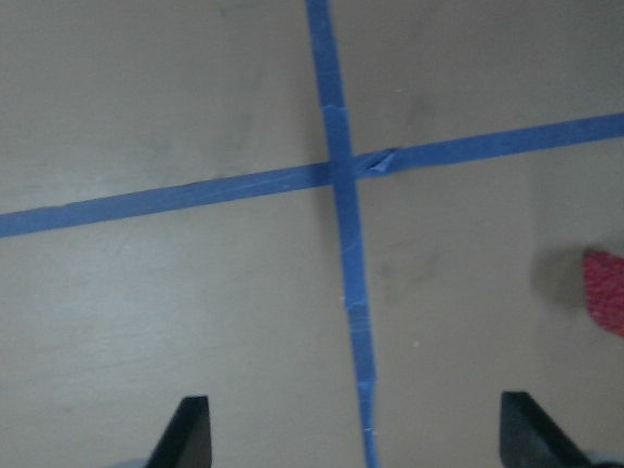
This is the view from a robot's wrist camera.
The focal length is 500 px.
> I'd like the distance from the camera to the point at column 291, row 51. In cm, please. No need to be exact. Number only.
20
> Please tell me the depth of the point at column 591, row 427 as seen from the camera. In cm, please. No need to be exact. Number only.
25
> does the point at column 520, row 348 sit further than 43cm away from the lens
Nope.
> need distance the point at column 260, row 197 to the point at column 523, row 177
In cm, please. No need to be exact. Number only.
11
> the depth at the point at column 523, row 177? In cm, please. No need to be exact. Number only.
21
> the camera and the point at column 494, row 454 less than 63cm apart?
Yep.
